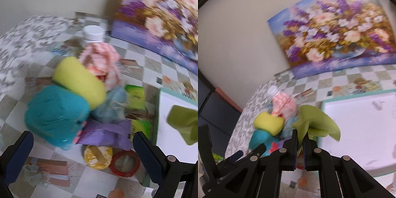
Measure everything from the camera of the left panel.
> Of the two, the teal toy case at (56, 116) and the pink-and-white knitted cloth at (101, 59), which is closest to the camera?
The teal toy case
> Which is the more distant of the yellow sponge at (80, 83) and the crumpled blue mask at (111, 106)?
The crumpled blue mask
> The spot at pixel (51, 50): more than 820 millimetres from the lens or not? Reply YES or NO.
NO
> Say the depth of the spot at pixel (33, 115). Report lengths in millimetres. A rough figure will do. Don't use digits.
One hundred fifty-two millimetres
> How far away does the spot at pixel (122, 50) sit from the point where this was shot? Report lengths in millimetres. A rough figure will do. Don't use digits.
Three hundred ninety-three millimetres
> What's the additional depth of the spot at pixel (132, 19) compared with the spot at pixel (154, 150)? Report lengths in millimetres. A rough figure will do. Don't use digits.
Two hundred eighty-six millimetres
